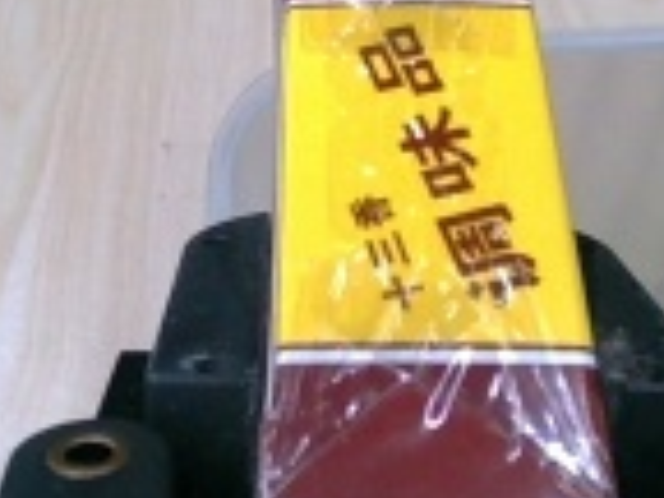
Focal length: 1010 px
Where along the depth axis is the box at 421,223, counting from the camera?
The camera is 0.078 m from the box at 421,223.

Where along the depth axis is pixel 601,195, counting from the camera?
The camera is 0.203 m from pixel 601,195.

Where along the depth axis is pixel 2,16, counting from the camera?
The camera is 0.294 m from pixel 2,16.

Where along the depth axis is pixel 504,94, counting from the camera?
The camera is 0.086 m from pixel 504,94.

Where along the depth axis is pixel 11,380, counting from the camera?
The camera is 0.235 m from pixel 11,380.

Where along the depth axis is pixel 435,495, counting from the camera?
The camera is 0.066 m from pixel 435,495.

